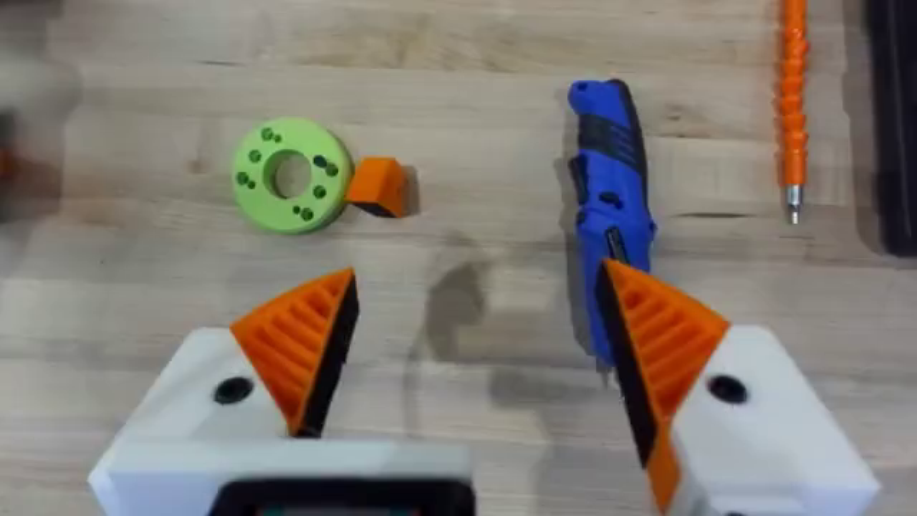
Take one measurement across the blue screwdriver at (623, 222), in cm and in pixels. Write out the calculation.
True size: about 5.4 cm
Edge pixels: (577, 227), (654, 220)
Size in pixels = sqrt((654 - 577)^2 + (227 - 220)^2) = 77 px
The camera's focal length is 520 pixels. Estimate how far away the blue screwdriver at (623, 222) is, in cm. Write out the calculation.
Distance = focal length * true size / size in pixels = 520 * 5.4 / 77 = 36.5 cm
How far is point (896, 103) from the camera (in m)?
0.37
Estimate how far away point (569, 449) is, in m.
0.40
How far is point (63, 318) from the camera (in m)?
0.42
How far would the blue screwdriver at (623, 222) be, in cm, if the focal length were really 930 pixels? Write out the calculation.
Distance = focal length * true size / size in pixels = 930 * 5.4 / 77 = 65.2 cm
